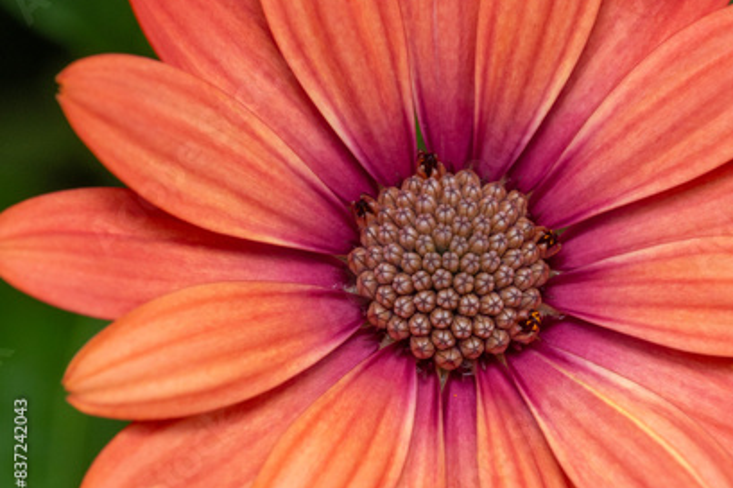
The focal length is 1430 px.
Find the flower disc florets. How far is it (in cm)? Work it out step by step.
Position in the image: (452, 264)
Edge pixels: (364, 196), (534, 336)
Apparent span = √((534 − 364)² + (336 − 196)²) = 220 px
Physical span ≈ 1.5 cm
Distance = focal length × physical span ÷ apparent span = 1430 × 1.5 ÷ 220 = 9.8 cm
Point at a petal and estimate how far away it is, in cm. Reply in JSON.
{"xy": [724, 298], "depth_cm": 8.7}
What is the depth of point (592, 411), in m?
0.089
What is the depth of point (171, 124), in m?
0.083
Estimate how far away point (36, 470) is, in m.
0.095
